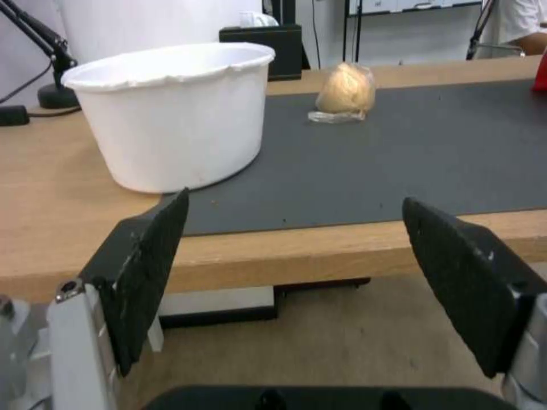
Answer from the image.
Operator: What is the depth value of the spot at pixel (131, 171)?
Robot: Close to 11.1 inches.
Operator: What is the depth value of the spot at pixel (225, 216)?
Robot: Close to 10.3 inches.
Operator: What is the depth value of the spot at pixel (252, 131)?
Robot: Close to 12.2 inches.
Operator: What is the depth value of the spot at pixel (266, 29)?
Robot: Close to 25.8 inches.
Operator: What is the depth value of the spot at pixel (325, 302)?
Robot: Close to 47.3 inches.
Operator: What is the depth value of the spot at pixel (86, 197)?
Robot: Close to 12.0 inches.
